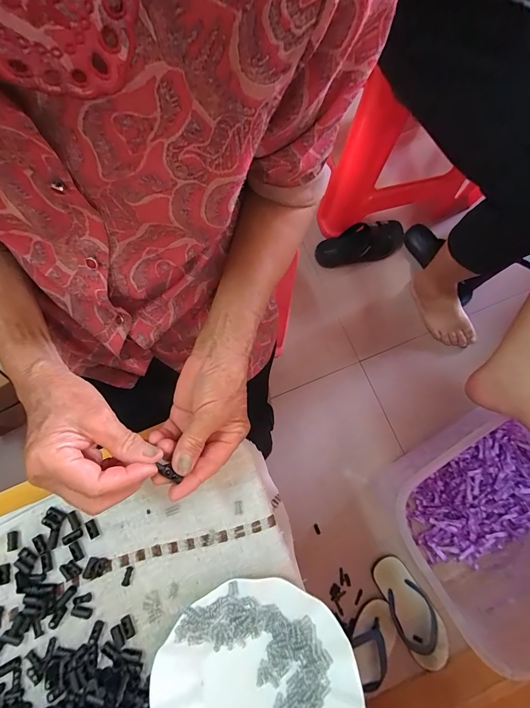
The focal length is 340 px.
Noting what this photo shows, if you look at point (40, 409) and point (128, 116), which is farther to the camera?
point (40, 409)

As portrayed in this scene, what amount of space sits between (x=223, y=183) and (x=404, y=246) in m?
0.83

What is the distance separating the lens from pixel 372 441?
2.827 ft

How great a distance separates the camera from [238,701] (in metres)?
0.32

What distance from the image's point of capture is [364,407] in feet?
2.90

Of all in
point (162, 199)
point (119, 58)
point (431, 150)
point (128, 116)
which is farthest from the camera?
point (431, 150)

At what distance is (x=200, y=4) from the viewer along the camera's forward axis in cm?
16.3

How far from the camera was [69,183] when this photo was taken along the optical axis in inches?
9.74

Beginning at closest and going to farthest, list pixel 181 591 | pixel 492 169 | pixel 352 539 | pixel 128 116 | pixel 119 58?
pixel 119 58 → pixel 128 116 → pixel 181 591 → pixel 492 169 → pixel 352 539

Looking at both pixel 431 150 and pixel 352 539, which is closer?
pixel 352 539

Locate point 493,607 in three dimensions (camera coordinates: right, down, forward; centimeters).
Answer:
(51.6, 57.3, 77.2)

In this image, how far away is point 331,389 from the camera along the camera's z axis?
0.90 m

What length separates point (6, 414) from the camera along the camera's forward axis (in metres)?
0.84

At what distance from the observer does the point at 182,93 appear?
0.659 feet

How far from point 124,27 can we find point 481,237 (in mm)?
651

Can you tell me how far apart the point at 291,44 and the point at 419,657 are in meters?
1.03

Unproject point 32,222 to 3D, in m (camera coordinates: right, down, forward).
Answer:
(-0.194, -0.110, 0.284)

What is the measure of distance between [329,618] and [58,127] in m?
0.45

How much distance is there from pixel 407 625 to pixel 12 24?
1.04 m

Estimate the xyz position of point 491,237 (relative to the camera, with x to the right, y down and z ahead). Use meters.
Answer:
(0.397, -0.203, 0.598)

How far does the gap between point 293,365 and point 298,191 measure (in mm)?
598

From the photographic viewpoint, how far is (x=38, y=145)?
0.696 ft

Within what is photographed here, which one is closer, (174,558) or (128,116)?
(128,116)
